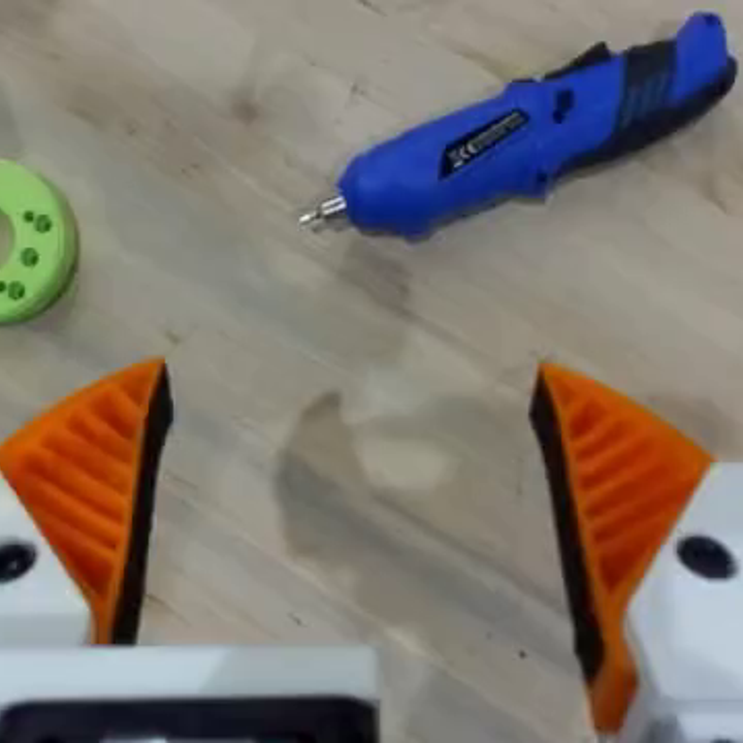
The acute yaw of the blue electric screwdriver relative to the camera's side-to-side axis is 24 deg.
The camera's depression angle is 89 deg.
